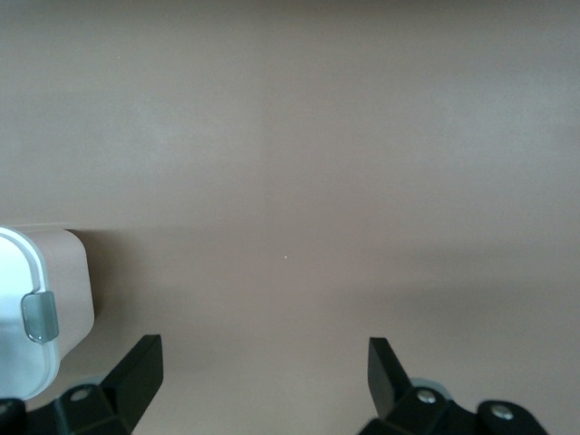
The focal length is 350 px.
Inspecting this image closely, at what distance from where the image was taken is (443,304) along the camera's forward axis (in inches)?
23.18

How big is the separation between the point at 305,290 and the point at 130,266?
0.989 feet

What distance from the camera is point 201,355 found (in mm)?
611

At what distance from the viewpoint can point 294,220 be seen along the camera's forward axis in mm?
578

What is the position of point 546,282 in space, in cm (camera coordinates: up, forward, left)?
(-10.6, 58.0, -42.5)

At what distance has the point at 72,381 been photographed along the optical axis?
2.040 ft

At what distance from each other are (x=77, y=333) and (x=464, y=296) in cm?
62.3

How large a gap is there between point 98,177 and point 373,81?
47.4 cm

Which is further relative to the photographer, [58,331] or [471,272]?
[471,272]

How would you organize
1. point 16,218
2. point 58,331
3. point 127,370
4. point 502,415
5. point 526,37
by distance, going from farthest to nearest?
1. point 16,218
2. point 526,37
3. point 58,331
4. point 127,370
5. point 502,415

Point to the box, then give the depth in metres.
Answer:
(36,317), 0.437 metres

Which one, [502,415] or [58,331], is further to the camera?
[58,331]

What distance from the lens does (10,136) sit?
1.876ft

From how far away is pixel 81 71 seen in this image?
1.827ft

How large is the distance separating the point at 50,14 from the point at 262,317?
23.38 inches

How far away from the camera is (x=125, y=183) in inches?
22.72

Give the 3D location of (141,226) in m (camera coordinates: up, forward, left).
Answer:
(-0.012, 0.585, 0.252)

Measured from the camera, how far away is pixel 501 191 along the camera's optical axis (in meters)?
0.564
